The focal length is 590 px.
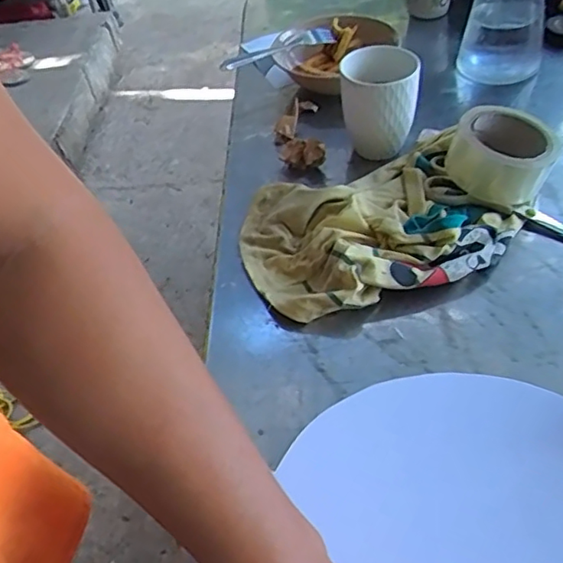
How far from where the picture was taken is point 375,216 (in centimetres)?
57.6

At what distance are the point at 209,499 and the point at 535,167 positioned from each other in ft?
1.492

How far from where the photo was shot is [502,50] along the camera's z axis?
31.85 inches

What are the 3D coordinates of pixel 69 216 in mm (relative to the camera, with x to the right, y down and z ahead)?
(-96, -29, 266)

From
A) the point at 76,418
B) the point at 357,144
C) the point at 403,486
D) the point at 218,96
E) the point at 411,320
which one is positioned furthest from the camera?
the point at 218,96

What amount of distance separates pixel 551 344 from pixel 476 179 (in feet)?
0.658

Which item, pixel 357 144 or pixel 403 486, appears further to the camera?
pixel 357 144

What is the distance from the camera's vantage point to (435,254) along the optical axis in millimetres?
535

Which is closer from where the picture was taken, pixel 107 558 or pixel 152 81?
pixel 107 558

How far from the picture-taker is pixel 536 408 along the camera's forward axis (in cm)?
43.7

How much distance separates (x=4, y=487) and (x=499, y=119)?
0.608m

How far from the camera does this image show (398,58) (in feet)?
2.084

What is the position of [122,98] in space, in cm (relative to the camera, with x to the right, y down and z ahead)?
(-64.2, -74.1, 237.7)

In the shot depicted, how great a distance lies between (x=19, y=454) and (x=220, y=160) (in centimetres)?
160.0

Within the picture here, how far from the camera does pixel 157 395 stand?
0.283 m

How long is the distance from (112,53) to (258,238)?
220.1 cm

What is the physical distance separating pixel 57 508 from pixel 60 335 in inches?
17.02

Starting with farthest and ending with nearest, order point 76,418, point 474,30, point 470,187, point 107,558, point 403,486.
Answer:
1. point 107,558
2. point 474,30
3. point 470,187
4. point 403,486
5. point 76,418

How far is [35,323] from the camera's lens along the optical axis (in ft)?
0.868

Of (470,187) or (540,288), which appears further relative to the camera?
(470,187)

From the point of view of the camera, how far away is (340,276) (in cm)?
52.0

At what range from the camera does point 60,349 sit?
0.877 ft

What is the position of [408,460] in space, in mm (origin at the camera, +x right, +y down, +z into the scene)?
(102, 144, 472)
